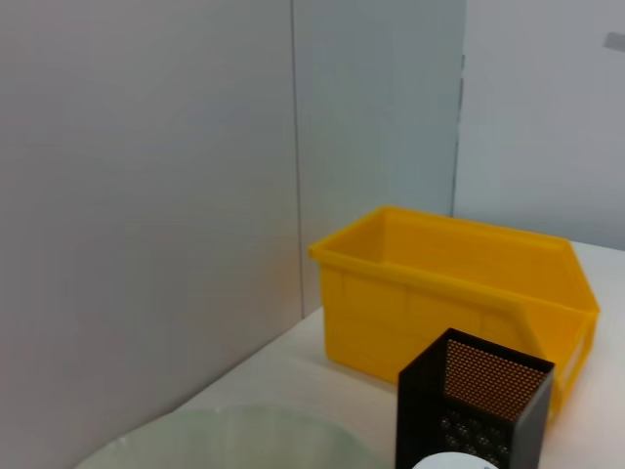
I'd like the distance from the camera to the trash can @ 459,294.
17.7 inches
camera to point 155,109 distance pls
17.0 inches
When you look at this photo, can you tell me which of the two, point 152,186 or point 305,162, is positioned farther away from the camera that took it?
point 305,162
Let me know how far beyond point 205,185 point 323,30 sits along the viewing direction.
3.6 inches
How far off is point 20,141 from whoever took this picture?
14.0 inches
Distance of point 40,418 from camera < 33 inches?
yes
